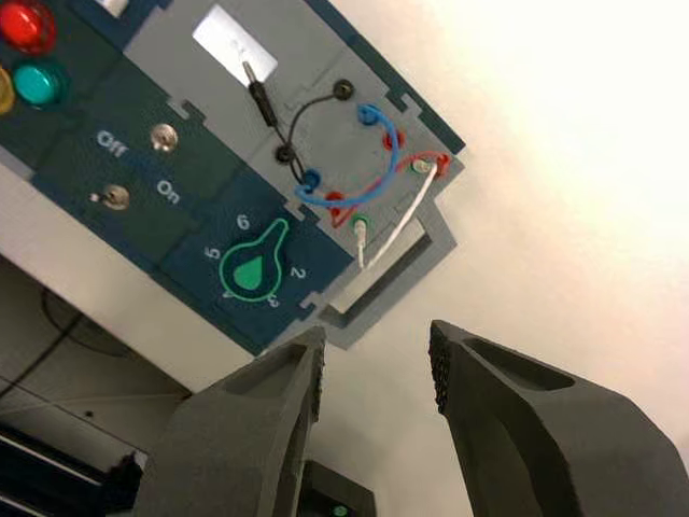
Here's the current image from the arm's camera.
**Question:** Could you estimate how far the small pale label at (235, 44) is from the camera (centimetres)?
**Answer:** ~28 cm

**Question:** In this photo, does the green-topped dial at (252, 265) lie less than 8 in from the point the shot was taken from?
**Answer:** nope

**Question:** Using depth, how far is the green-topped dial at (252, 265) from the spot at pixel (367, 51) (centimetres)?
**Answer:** ~16 cm

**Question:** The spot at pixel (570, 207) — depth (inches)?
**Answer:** ~16 in

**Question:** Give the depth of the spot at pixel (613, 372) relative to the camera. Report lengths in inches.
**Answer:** ~18 in

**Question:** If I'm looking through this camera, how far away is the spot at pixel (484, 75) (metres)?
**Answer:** ~0.37 m

